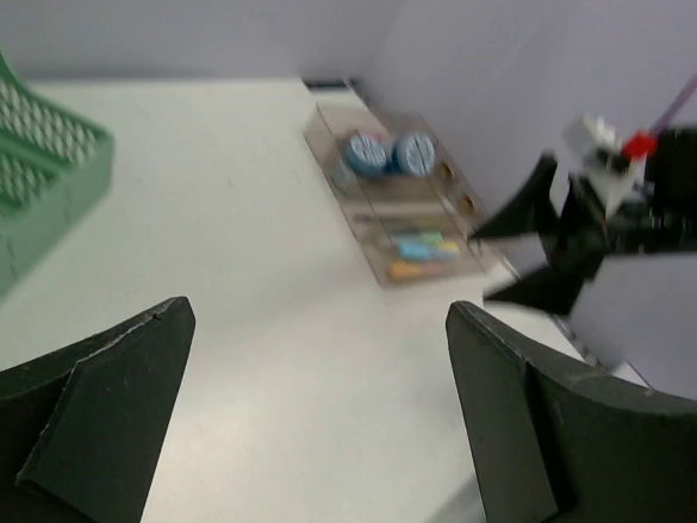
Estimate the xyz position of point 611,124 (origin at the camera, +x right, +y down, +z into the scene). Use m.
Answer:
(0.396, -0.206, 0.708)

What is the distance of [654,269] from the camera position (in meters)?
0.72

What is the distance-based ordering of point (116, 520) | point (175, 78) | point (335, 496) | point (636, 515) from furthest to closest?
point (175, 78) > point (335, 496) > point (116, 520) > point (636, 515)

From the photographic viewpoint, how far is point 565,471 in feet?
0.24

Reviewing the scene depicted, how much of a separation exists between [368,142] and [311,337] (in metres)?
0.32

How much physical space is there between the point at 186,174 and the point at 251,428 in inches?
13.40

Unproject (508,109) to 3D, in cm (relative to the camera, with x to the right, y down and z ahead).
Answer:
(27.5, -26.3, 80.9)

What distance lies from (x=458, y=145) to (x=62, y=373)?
886mm

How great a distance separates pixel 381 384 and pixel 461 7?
66.4 centimetres

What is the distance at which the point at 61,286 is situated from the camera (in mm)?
454

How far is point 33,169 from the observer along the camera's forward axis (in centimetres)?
46.9

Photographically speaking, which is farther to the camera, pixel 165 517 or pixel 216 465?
pixel 216 465

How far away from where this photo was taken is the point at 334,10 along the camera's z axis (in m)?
0.81

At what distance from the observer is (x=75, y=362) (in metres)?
0.09

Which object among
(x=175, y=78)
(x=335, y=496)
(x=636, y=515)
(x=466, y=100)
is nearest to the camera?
(x=636, y=515)

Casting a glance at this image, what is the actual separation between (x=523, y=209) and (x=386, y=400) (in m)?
0.26

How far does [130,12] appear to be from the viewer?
603 millimetres

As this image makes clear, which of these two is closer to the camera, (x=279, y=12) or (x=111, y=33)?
(x=111, y=33)

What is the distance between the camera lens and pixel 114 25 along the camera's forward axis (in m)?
0.60

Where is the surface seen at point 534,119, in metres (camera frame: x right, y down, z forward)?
(0.310, -0.236, 0.783)

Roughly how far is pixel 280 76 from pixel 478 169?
0.41 metres

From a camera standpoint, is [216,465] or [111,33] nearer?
[216,465]

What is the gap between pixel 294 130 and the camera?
774mm
